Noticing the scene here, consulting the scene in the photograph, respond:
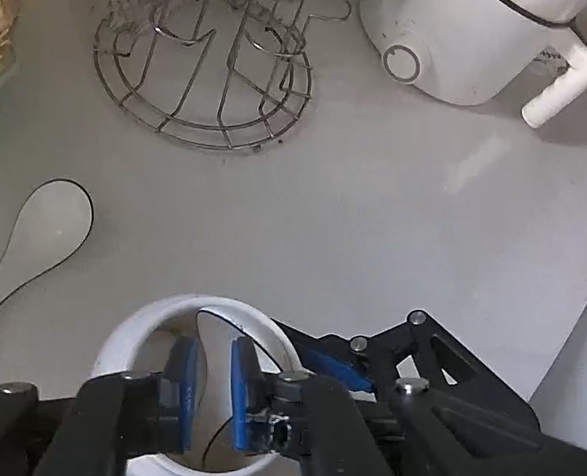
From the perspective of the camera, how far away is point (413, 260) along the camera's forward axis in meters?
0.401

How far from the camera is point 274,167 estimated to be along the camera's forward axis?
386 millimetres

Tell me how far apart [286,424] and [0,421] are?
0.053m

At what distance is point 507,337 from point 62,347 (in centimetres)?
32.5

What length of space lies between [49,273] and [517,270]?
36.2 centimetres

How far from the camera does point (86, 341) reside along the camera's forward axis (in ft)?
0.958

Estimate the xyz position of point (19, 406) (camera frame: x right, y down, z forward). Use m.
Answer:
(-0.044, 0.029, 0.079)

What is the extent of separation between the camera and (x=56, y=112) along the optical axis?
13.36 inches

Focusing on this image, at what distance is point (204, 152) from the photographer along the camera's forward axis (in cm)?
37.0

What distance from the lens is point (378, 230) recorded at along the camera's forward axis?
1.309 feet

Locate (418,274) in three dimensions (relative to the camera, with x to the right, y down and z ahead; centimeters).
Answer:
(9.2, 2.7, 39.7)

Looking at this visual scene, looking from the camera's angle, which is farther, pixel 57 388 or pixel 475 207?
pixel 475 207

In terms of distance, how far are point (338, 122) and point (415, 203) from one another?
8.7 centimetres

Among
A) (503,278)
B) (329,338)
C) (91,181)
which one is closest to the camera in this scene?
(329,338)

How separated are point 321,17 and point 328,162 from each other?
0.502 ft

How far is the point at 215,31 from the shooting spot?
0.411 m

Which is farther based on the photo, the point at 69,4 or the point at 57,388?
the point at 69,4

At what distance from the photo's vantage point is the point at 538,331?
0.423m

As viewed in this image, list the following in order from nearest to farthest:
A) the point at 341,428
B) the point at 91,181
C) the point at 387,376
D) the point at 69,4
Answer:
the point at 341,428 → the point at 387,376 → the point at 91,181 → the point at 69,4

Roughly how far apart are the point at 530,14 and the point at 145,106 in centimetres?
30.0

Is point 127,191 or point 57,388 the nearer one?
point 57,388

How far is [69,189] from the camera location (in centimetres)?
30.5

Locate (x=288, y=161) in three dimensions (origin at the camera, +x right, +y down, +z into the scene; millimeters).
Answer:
(-4, -55, 393)
